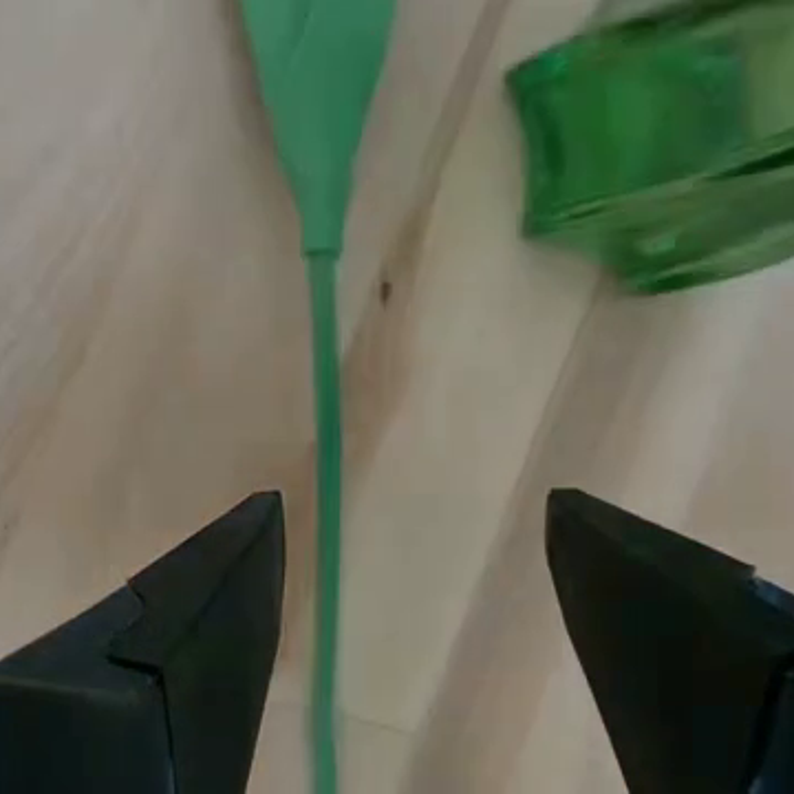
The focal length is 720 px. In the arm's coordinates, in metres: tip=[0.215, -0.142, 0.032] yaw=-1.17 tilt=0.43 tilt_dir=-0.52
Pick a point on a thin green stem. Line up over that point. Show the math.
Thin green stem: at (325, 442)
Spot straight below the gripper: (331, 482)
Error right in the image ≈ -0.001 m
Error up in the image ≈ 0.008 m
Image right, in the arm's axes = (cos(yaw), sin(yaw)) = (cos(-1.17), sin(-1.17)) = (0.390, -0.921)
Image up, in the arm's axes = (-sin(yaw), cos(yaw)) = (0.921, 0.390)
Move = error right × image right + error up × image up = -0.001 × (0.390, -0.921) + 0.008 × (0.921, 0.390) = (0.007, 0.004) m
New position = tip + move = (0.215, -0.142) + (0.007, 0.004) = (0.222, -0.138) m
Distance to move = √(0.007² + 0.004²) = 0.008 m
Lined up to begin with (within 0.02 m)? 0.008 < 0.02, so yes
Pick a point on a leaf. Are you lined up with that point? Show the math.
Leaf: at (318, 89)
Spot straight below the gripper: (331, 482)
Error right in the image ≈ -0.006 m
Error up in the image ≈ 0.072 m
Image right, in the arm's axes = (cos(yaw), sin(yaw)) = (cos(-1.17), sin(-1.17)) = (0.390, -0.921)
Image up, in the arm's axes = (-sin(yaw), cos(yaw)) = (0.921, 0.390)
Move = error right × image right + error up × image up = -0.006 × (0.390, -0.921) + 0.072 × (0.921, 0.390) = (0.064, 0.034) m
New position = tip + move = (0.215, -0.142) + (0.064, 0.034) = (0.279, -0.108) m
Distance to move = √(0.064² + 0.034²) = 0.072 m
Lined up (within 0.02 m)? 0.072 ≥ 0.02, so no
